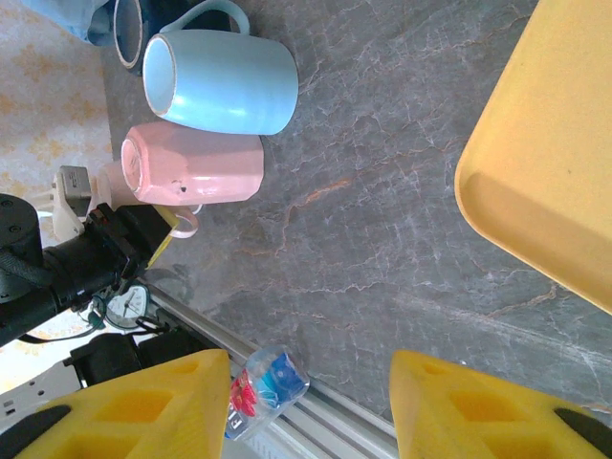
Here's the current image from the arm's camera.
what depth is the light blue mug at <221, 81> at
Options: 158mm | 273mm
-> 273mm
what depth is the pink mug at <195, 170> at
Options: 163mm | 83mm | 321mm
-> 321mm
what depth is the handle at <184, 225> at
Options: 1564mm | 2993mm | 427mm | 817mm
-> 427mm
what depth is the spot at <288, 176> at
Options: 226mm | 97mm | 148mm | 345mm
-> 345mm
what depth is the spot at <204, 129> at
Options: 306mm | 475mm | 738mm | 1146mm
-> 306mm
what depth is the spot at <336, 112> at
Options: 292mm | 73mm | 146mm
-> 292mm
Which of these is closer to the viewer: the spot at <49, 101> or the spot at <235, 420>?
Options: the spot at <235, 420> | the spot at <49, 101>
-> the spot at <235, 420>
